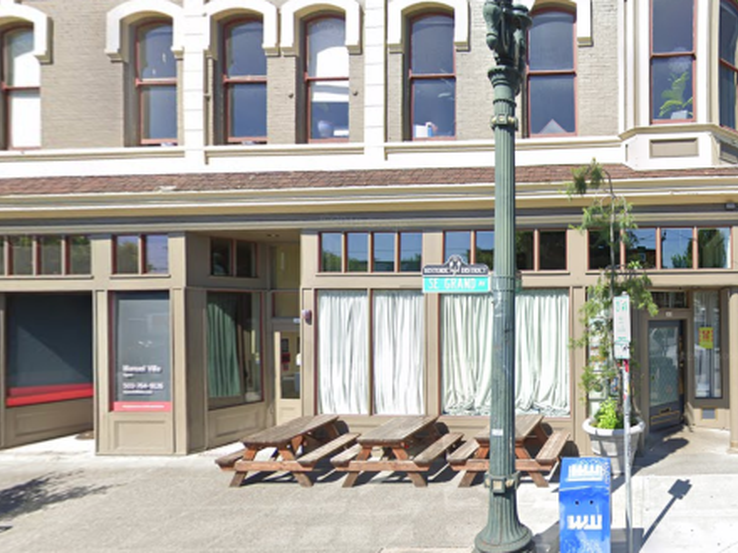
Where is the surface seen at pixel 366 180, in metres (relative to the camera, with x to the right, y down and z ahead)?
(-0.03, -1.57, 8.68)

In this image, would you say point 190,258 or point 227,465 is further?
point 190,258

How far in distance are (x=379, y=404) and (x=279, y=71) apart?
5966mm

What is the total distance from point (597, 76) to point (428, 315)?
4830mm

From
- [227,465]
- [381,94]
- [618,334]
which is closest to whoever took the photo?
[618,334]

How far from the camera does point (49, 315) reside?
10440 mm

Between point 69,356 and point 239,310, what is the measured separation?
3.55m

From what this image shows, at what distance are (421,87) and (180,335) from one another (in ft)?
19.4

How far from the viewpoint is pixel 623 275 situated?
25.8ft

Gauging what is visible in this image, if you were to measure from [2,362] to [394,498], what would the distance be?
7551 millimetres

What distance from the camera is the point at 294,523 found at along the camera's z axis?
6332mm

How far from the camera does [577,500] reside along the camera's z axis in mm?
4799

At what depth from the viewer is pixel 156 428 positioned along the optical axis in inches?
360

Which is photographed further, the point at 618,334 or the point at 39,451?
the point at 39,451

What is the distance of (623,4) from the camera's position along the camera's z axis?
27.8 ft

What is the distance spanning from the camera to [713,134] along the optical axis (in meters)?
8.16

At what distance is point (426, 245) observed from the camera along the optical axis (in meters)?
8.68

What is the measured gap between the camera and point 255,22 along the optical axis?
31.3ft

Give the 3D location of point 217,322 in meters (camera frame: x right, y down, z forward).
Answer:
(-2.71, 0.83, 9.69)

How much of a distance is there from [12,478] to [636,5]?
39.9 ft

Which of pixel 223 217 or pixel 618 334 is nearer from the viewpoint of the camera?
pixel 618 334

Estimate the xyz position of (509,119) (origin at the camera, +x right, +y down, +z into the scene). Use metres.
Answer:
(1.30, -1.45, 4.90)

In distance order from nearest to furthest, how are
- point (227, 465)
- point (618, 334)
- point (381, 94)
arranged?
point (618, 334)
point (227, 465)
point (381, 94)
